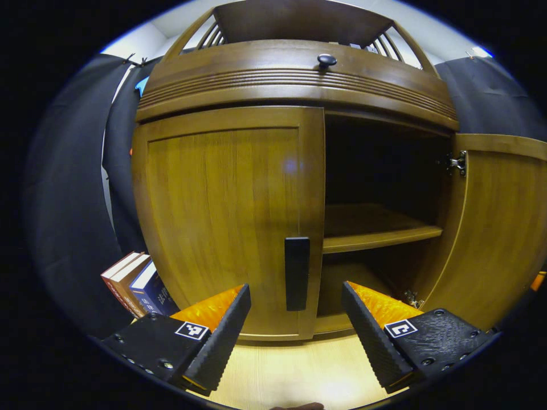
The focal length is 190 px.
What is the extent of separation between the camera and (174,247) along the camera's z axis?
24.7 cm

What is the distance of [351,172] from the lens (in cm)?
49.0

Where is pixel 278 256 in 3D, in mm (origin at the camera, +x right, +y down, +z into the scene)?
(5, 82, 247)

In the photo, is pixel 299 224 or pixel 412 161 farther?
pixel 412 161

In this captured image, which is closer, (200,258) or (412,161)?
(200,258)

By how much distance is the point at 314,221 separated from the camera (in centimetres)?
22.9

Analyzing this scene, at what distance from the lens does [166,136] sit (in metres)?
0.195

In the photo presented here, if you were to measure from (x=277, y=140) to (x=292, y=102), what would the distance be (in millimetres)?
60

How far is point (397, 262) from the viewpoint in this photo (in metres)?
0.403

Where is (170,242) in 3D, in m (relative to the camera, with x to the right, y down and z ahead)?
(-0.162, 0.064, 0.244)

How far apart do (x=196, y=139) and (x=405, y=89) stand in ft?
1.054

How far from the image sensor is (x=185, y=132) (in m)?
0.196

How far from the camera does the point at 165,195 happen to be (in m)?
0.222

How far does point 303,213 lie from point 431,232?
24.5cm

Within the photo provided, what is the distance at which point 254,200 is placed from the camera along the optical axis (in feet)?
0.742

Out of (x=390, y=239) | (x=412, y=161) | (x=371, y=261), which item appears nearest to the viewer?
(x=390, y=239)

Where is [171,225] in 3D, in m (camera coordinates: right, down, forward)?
(-0.150, 0.033, 0.236)

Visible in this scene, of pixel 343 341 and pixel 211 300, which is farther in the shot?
pixel 343 341

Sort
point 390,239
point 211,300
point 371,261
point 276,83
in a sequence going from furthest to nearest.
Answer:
point 371,261 → point 390,239 → point 276,83 → point 211,300

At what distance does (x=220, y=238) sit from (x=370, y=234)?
22.9cm

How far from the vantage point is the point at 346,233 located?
0.275 metres

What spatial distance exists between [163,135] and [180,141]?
0.033 meters

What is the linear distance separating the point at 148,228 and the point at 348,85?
37.3cm
